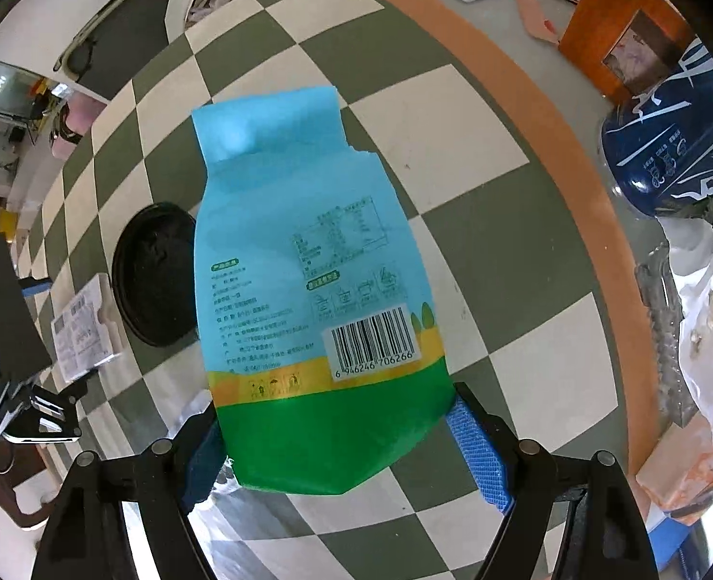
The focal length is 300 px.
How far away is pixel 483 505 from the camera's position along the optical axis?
0.14 meters

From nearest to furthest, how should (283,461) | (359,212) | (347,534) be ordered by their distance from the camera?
(283,461)
(359,212)
(347,534)

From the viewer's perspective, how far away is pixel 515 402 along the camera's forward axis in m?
0.14

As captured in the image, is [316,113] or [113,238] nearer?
[316,113]

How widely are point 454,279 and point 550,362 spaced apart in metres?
0.07

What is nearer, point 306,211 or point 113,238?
point 306,211

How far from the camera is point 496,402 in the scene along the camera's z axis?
0.460 feet

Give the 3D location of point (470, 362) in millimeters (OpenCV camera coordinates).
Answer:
(60, 37, 143)

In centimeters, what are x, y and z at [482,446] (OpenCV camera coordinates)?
(3.9, 4.6, 7.5)

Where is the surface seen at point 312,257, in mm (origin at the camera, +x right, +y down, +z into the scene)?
(-16, -11, 105)

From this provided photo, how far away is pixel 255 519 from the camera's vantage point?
165 mm

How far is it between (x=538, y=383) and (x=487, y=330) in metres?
0.04

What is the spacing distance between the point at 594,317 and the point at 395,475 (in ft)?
0.49

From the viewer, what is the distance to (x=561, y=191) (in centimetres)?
13.3

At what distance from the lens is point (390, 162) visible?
14.8cm

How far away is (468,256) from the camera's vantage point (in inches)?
5.63

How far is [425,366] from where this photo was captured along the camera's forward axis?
0.10 metres

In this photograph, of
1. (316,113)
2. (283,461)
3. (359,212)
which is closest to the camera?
(283,461)

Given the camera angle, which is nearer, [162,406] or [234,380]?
[234,380]

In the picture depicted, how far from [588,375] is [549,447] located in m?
0.05

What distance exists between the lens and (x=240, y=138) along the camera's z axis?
0.420 ft

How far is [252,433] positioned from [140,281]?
14.7cm

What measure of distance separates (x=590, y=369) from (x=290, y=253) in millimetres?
174
